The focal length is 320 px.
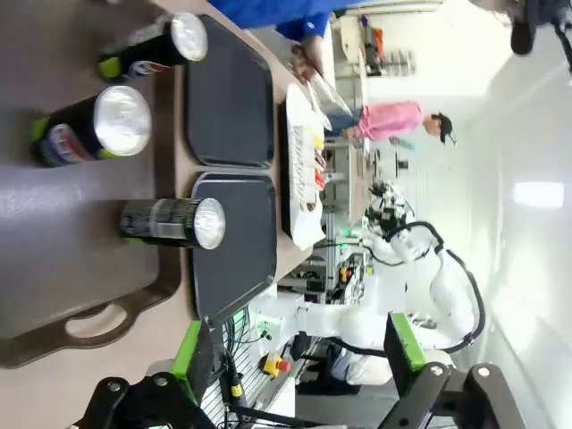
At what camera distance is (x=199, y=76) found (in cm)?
48.3

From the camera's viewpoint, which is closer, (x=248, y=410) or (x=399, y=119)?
(x=248, y=410)

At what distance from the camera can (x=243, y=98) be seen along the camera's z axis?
2.066 feet

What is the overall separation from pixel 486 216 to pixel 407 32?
113.46 inches

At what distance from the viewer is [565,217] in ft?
6.87

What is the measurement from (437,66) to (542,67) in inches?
72.28

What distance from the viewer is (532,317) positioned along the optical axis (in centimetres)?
243.1

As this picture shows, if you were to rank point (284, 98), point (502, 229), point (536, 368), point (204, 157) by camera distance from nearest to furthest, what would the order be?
point (204, 157) → point (284, 98) → point (536, 368) → point (502, 229)

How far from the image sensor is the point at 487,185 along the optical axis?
388.9cm

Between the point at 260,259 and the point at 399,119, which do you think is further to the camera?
the point at 399,119

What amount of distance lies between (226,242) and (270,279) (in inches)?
8.75

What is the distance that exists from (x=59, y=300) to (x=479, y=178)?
16.485 ft

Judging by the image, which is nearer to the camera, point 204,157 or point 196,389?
point 196,389

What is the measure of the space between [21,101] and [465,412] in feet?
1.18

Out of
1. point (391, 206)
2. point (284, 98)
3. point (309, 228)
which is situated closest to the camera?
point (284, 98)

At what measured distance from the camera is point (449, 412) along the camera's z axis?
0.245 ft

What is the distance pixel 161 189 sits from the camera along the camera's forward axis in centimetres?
40.2

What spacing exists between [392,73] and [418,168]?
1.48 m

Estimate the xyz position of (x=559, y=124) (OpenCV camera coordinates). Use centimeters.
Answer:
(255.0, -87.9, 214.1)

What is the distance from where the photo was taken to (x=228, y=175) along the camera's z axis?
0.59m

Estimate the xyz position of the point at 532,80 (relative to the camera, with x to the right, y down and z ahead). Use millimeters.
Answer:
(2664, -1495, 2546)

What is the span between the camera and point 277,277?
0.82 metres

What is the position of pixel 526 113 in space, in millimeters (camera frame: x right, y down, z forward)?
(2672, -1166, 2755)
